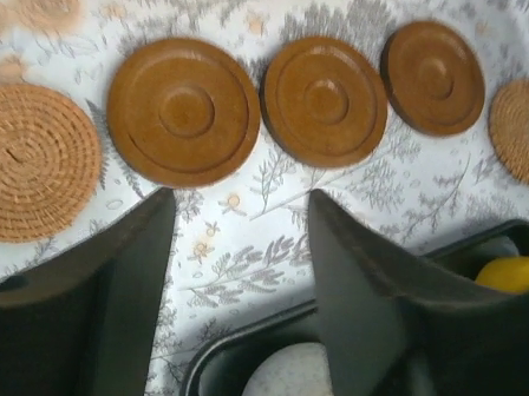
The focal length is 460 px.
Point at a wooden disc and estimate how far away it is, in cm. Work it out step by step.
Location: (325, 98)
Edge pixels: (324, 37), (324, 166)
Size in the image = 166 - 37 = 129 px
True size ≈ 10.6 cm
Distance from the camera = focal length · true size / size in the image = 460 · 10.6 / 129 = 37.8 cm
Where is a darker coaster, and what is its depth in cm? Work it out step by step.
Location: (432, 76)
Edge pixels: (415, 23), (452, 135)
Size in the image = √((452 - 415)² + (135 - 23)²) = 118 px
True size ≈ 10.5 cm
Distance from the camera = focal length · true size / size in the image = 460 · 10.5 / 118 = 40.9 cm
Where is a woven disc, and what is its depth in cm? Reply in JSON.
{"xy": [15, 154], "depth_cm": 28.2}
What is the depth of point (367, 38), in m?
0.403
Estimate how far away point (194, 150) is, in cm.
32.1
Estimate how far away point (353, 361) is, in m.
0.082
